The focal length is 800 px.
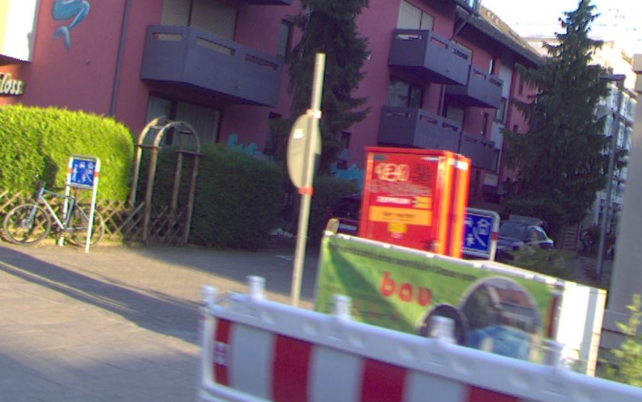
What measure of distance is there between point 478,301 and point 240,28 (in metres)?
18.9

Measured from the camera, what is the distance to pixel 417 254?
6.13 meters

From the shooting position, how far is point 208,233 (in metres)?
16.7

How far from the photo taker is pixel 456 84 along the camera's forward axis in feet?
102

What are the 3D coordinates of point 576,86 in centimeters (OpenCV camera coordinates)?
(1201, -516, 3633)

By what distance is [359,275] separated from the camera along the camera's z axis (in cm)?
599

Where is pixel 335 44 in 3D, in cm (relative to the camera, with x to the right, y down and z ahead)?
(46, -419, 2234)

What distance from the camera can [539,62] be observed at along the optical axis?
1686 inches

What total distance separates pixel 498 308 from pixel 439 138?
2516cm

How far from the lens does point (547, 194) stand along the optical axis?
116 feet

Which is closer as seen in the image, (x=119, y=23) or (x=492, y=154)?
(x=119, y=23)

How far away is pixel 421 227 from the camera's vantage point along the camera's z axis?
6142 mm

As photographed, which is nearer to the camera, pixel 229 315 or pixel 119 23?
pixel 229 315

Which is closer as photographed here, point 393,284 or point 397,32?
point 393,284

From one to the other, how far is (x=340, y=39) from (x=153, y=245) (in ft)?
28.2

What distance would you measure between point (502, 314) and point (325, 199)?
15.1m

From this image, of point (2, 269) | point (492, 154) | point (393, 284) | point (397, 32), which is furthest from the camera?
point (492, 154)

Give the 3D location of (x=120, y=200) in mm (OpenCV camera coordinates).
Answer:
(-3784, -4, 15884)

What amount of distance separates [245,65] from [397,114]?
9277 millimetres

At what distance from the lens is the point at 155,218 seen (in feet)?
52.7

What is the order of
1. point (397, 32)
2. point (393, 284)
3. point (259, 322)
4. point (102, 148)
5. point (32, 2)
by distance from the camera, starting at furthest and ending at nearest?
1. point (397, 32)
2. point (32, 2)
3. point (102, 148)
4. point (259, 322)
5. point (393, 284)

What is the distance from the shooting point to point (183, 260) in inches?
590

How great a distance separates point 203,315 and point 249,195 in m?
8.29
